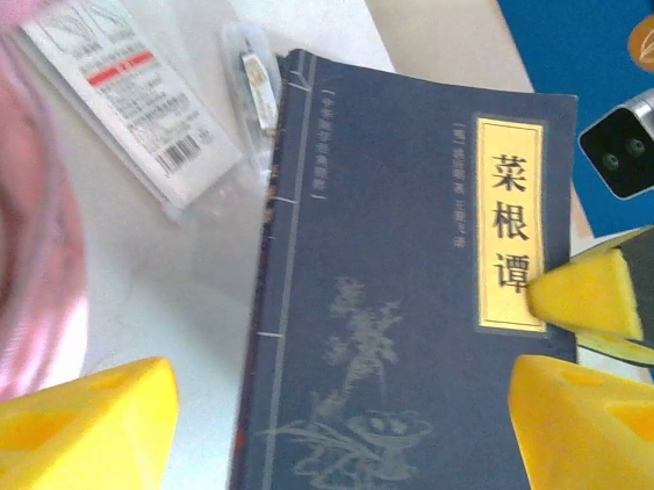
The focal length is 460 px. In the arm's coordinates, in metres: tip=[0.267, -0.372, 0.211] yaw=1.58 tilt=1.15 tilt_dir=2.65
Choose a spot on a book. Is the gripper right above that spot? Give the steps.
Book: at (418, 204)
Where the gripper would land: (41, 417)
Gap right in the image ~ 0.070 m
Gap up in the image ~ 0.076 m
Image right, in the arm's axes = (cos(yaw), sin(yaw)) = (cos(1.58), sin(1.58)) = (-0.009, 1.000)
Image up, in the arm's axes = (-sin(yaw), cos(yaw)) = (-1.000, -0.009)
Move = gap right * image right + gap up * image up = 0.070 * (-0.009, 1.000) + 0.076 * (-1.000, -0.009) = (-0.077, 0.069) m
Goal = tip + move = (0.267, -0.372) + (-0.077, 0.069) = (0.190, -0.303) m
Length of the move = sqrt((-0.077)**2 + 0.069**2) = 0.103 m
Lined up (within 0.02 m)? 0.103 >= 0.02, so no
